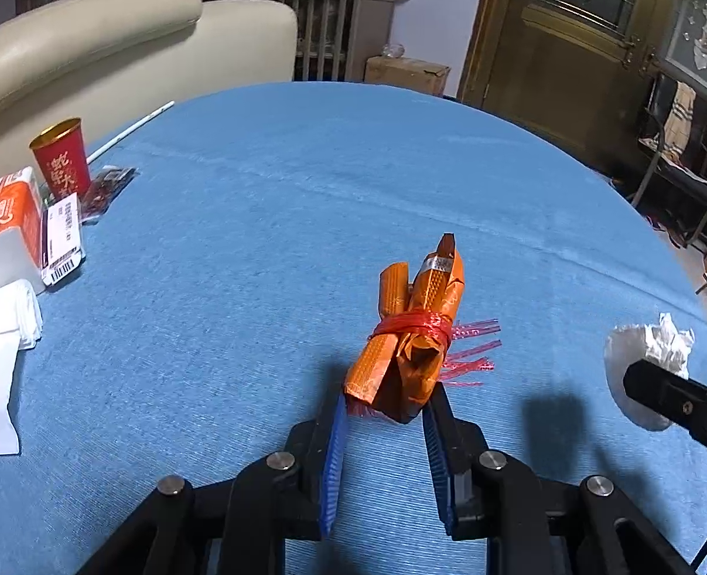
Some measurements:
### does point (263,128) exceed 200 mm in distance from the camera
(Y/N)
Y.

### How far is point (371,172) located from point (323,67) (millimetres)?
1875 mm.

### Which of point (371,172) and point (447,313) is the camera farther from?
Point (371,172).

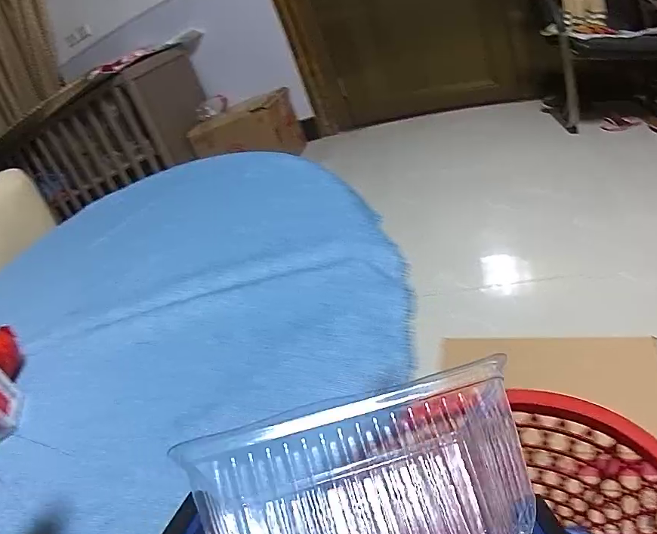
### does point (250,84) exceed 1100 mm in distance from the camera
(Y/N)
Y.

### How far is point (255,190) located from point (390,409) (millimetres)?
436 mm.

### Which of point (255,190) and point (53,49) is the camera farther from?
Point (53,49).

